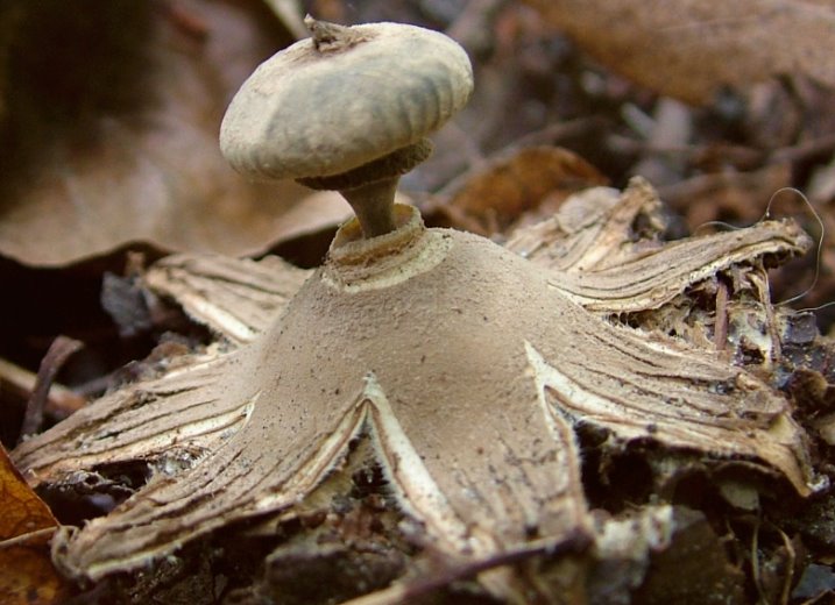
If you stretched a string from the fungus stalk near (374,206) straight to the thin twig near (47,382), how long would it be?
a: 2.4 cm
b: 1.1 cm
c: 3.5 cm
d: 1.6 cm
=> c: 3.5 cm
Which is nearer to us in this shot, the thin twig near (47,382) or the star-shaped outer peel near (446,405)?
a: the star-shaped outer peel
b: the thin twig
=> a: the star-shaped outer peel
